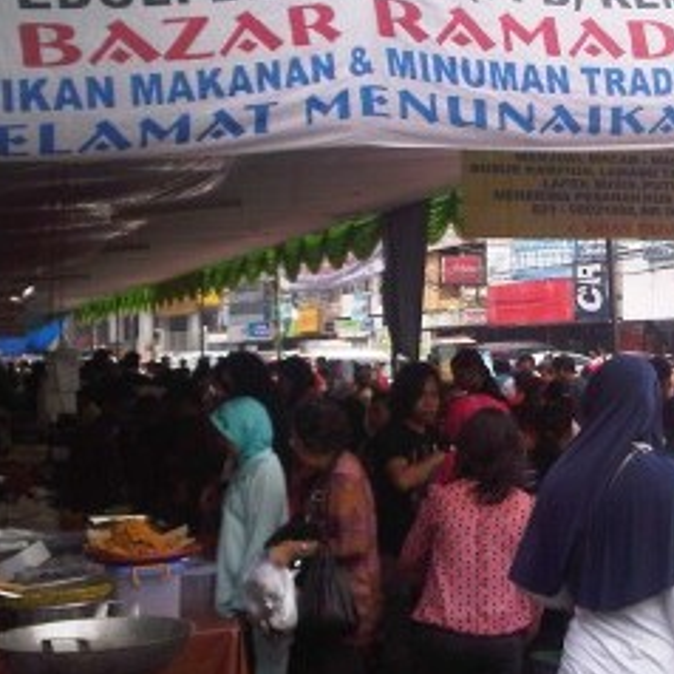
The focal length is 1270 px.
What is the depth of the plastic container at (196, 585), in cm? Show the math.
Edges: (197, 560), (197, 619)
Real size ≈ 25.3 cm
Size in the image = 619 − 560 = 59 px
Distance from the camera = focal length × real size / size in the image = 1270 × 25.3 / 59 = 544.6 cm
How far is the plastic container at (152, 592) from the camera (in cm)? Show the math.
Edges: (113, 589), (182, 589)
Real size ≈ 28.3 cm
Size in the image = 182 − 113 = 69 px
Distance from the camera = focal length × real size / size in the image = 1270 × 28.3 / 69 = 520.9 cm
